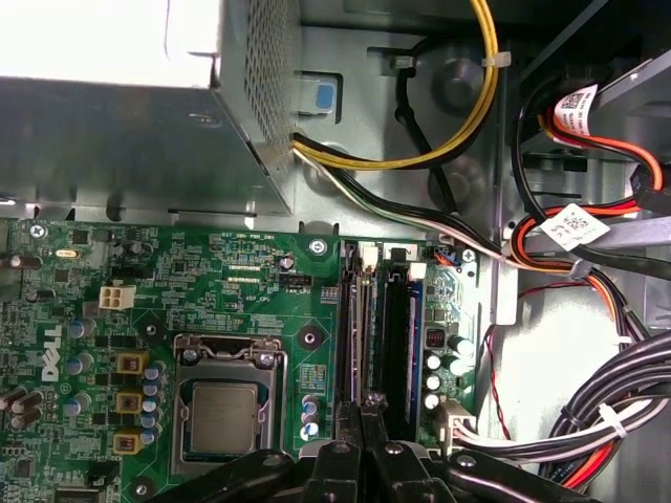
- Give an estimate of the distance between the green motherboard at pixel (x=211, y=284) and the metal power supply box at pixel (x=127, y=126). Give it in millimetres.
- 129 mm.
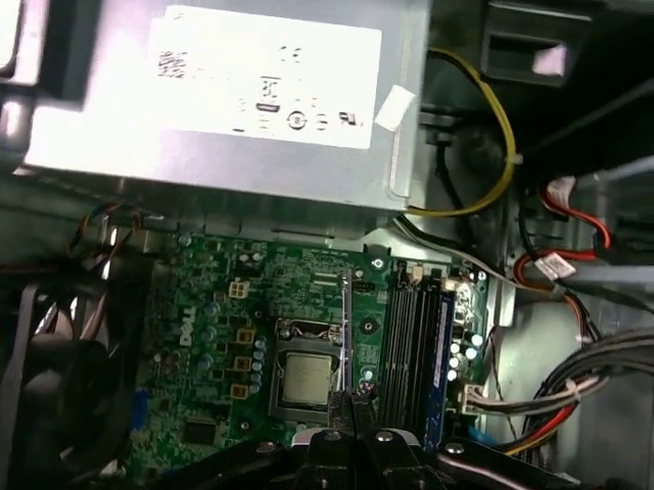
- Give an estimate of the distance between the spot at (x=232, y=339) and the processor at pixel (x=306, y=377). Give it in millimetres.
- 56 mm.
